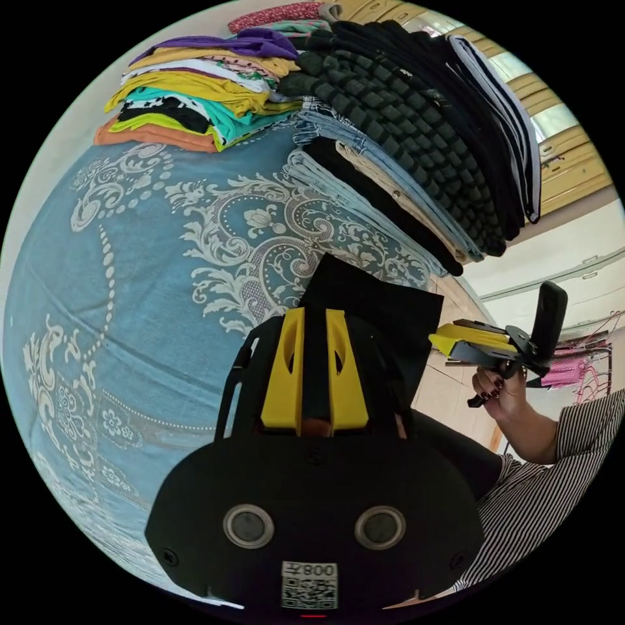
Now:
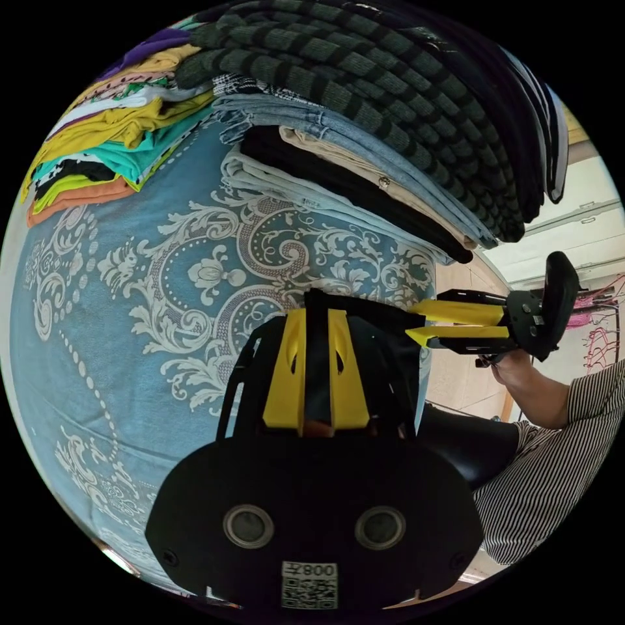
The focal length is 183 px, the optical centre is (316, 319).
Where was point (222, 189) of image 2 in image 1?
[281, 173]
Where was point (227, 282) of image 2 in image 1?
[271, 229]
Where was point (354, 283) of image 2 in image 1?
[363, 261]
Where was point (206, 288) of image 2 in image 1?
[254, 227]
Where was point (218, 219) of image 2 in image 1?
[275, 189]
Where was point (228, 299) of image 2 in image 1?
[268, 239]
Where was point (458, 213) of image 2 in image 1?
[448, 223]
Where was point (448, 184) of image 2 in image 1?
[438, 196]
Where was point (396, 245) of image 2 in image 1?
[400, 248]
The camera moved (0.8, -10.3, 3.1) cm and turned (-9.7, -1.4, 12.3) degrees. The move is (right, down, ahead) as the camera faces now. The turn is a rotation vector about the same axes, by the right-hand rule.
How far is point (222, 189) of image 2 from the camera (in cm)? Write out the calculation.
Match in image 1: (281, 173)
Lens distortion: too large to triangulate
Depth ≈ 17.0 cm
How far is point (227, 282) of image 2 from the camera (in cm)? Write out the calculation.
Match in image 1: (271, 229)
Lens distortion: too large to triangulate
Depth ≈ 17.0 cm
